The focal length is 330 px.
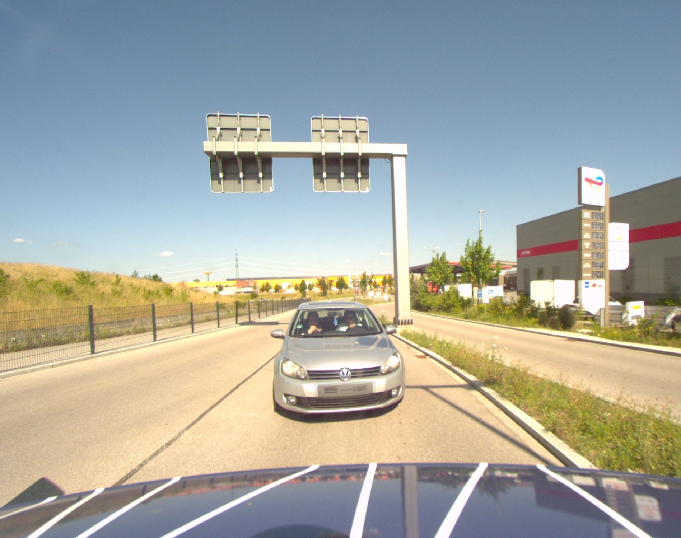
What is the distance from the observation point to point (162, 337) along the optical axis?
15678mm

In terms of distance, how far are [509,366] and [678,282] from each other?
2412cm

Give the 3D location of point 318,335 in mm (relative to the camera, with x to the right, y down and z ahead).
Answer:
(-351, 1185, 5811)

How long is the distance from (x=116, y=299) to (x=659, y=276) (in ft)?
134

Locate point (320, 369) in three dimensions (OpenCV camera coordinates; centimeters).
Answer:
(-22, 122, 390)

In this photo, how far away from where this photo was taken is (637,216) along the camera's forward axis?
78.3 feet

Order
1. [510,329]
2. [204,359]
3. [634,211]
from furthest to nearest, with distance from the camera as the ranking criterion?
[634,211], [510,329], [204,359]

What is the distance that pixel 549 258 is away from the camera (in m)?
33.6

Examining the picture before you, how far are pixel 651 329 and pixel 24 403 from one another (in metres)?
17.0

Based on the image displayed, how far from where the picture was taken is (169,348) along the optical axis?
11.6 metres

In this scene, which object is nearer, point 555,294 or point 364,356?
point 364,356

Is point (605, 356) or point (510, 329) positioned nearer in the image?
point (605, 356)

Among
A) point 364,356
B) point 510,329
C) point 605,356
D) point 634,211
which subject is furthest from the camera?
point 634,211

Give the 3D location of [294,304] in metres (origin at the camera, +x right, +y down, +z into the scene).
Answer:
(-5.64, 4.80, 43.06)

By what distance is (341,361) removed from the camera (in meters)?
4.07

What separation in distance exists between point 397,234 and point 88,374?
1015cm

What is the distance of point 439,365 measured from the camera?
700cm

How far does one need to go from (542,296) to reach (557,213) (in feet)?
57.4

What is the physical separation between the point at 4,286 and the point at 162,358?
17091 mm

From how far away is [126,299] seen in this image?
92.2ft

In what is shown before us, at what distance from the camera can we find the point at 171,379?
708 centimetres

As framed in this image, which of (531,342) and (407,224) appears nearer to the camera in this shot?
(531,342)

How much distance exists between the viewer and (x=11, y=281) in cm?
2286
